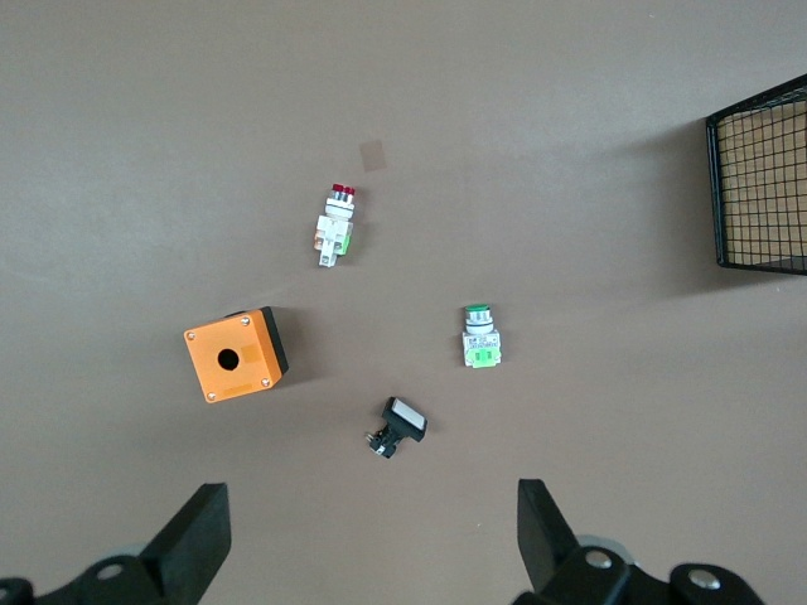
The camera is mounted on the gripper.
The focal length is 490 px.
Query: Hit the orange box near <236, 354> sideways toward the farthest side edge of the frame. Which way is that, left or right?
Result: right
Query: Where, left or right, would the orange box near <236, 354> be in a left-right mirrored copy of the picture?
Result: right
